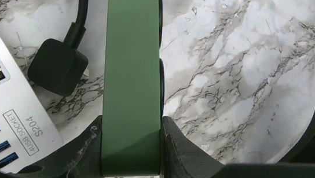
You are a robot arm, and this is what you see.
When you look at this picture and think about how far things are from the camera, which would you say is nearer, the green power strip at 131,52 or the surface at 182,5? the green power strip at 131,52
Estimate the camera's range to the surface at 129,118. 12.1 cm
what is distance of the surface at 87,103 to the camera 21.3 cm
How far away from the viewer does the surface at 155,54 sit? 13.1 cm
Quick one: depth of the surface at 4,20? 18.3 cm
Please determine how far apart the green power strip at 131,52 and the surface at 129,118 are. 3.4 cm
